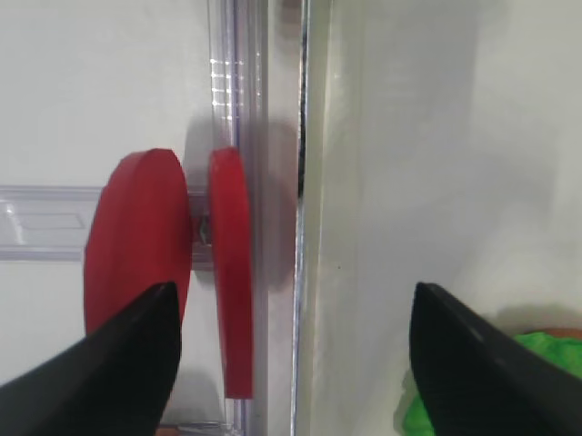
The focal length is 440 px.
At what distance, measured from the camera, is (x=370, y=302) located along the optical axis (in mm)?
209

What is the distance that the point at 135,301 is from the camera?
0.342 ft

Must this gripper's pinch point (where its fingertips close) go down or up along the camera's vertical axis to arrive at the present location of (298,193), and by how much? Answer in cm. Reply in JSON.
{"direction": "up", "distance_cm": 3.0}

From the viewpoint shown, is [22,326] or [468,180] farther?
[22,326]

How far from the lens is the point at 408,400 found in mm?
226

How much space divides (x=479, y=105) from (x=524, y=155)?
0.029m

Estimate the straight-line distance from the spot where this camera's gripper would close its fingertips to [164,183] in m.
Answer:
0.062

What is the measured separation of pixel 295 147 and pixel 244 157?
22mm

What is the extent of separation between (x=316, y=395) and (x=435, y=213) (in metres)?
0.110

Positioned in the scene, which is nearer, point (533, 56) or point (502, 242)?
point (533, 56)

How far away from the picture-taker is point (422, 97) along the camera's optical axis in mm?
179

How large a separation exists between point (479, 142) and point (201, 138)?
0.115 meters

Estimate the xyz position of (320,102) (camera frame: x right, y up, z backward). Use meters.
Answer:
(0.011, 0.039, -0.179)

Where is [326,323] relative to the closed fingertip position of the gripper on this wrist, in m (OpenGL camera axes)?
(0.015, -0.032, -0.091)

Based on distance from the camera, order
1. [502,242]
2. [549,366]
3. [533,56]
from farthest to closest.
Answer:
1. [502,242]
2. [533,56]
3. [549,366]

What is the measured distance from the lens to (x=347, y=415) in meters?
0.230

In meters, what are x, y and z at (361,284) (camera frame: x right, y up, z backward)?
(0.032, -0.040, -0.206)

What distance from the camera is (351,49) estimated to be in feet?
0.569

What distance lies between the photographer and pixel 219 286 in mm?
118

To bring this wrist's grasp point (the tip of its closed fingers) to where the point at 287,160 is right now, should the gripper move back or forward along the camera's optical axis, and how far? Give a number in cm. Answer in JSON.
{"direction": "forward", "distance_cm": 6.7}

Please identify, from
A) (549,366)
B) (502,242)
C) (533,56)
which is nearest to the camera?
(549,366)

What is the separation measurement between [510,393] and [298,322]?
0.146 m

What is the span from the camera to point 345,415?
230 millimetres

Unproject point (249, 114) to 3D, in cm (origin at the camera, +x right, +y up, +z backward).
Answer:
(-1.7, 3.4, -18.2)

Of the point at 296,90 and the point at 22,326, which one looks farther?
the point at 22,326

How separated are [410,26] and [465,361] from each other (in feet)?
0.423

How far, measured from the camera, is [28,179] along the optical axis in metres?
0.193
